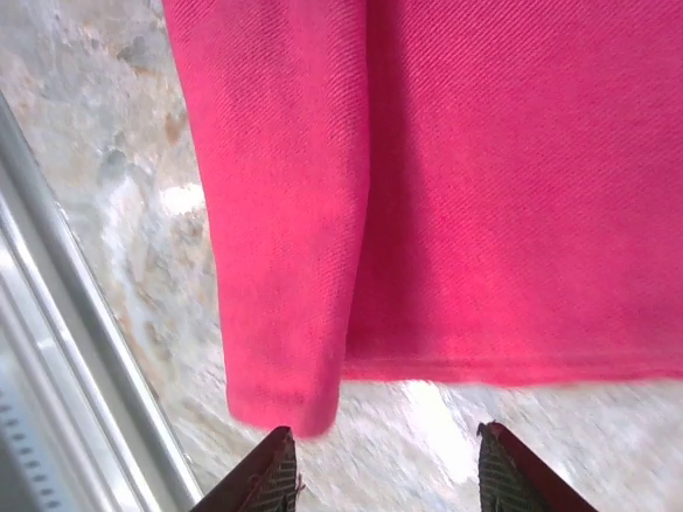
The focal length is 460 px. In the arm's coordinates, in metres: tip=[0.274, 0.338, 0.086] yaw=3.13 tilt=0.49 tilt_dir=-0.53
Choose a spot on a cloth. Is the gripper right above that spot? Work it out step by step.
Cloth: pixel (460, 192)
Where the gripper would land: (466, 348)
Error right in the image ≈ -0.003 m
Error up in the image ≈ 0.051 m
Image right, in the arm's axes = (cos(yaw), sin(yaw)) = (cos(3.13), sin(3.13)) = (-1.000, 0.012)
Image up, in the arm's axes = (-sin(yaw), cos(yaw)) = (-0.012, -1.000)
Move = error right * image right + error up * image up = -0.003 * (-1.000, 0.012) + 0.051 * (-0.012, -1.000) = (0.002, -0.051) m
New position = tip + move = (0.274, 0.338) + (0.002, -0.051) = (0.276, 0.287) m
Distance to move = sqrt(0.002^2 + (-0.051)^2) = 0.051 m
Lined up (within 0.02 m)? 0.051 >= 0.02, so no
